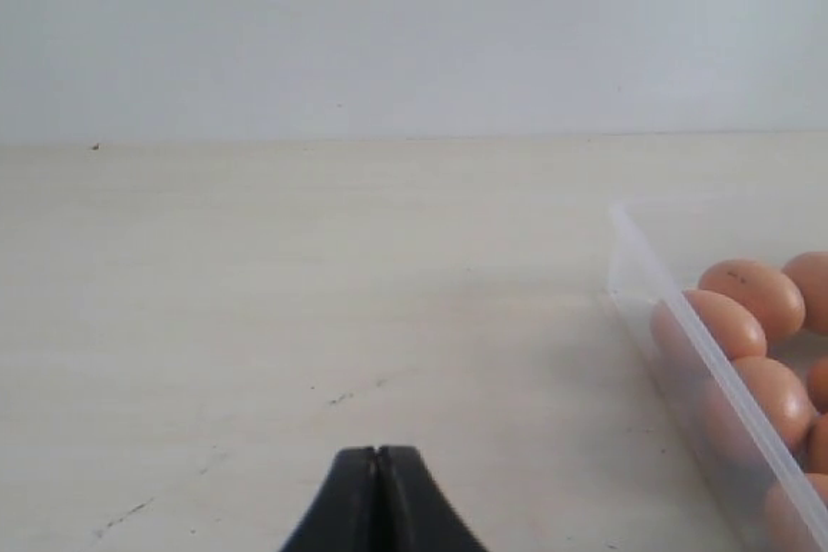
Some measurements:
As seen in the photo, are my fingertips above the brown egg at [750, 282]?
no
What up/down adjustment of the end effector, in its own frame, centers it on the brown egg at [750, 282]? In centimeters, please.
5cm down
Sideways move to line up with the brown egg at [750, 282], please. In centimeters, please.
20cm right
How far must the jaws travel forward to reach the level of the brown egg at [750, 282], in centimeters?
about 26cm
